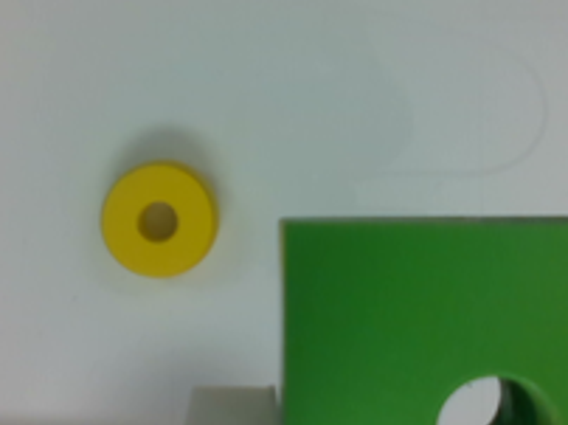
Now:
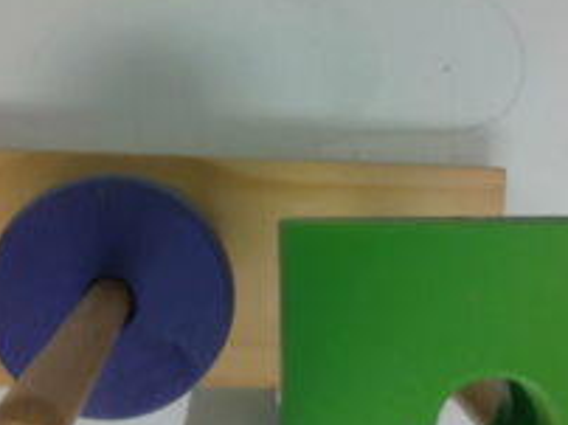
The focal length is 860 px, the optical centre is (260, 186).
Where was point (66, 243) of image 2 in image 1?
out of view
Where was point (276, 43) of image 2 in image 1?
hidden
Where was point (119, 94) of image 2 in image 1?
[167, 411]
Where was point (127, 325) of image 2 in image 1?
out of view
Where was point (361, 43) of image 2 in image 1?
hidden
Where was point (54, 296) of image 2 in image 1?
out of view
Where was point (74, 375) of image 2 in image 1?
out of view
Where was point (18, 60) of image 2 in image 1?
[75, 381]
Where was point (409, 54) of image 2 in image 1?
hidden
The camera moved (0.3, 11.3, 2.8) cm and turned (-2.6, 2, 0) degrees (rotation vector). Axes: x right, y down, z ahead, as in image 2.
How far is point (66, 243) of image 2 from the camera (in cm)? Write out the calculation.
Match in image 1: out of view, so can't triangulate
Depth by eye ≈ 26.6 cm
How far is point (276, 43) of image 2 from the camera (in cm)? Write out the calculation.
Match in image 1: hidden, so can't triangulate
Depth by eye ≈ 33.3 cm
